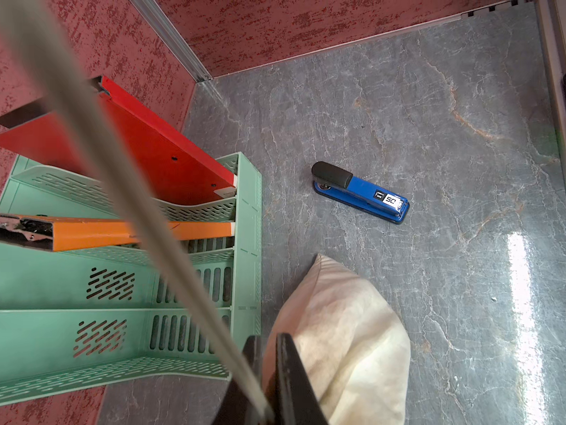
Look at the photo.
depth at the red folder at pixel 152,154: 0.292 metres
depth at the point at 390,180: 0.401 metres
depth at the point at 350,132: 0.454 metres
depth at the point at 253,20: 0.565 metres
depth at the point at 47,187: 0.334 metres
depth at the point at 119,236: 0.199 metres
